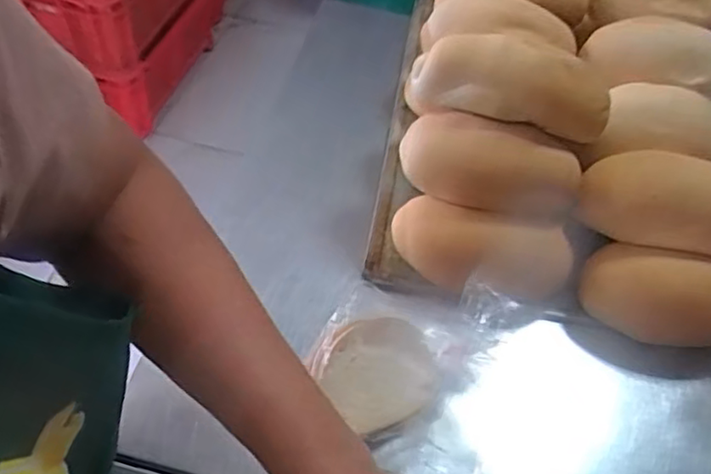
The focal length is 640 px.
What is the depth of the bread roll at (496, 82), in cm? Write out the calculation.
Edges: (413, 66), (609, 102)
Physical size ~ 15.0 cm
Apparent size = sqrt((609 - 413)**2 + (102 - 66)**2) = 199 px
Distance = focal length * physical size / apparent size = 640 * 15.0 / 199 = 48.2 cm
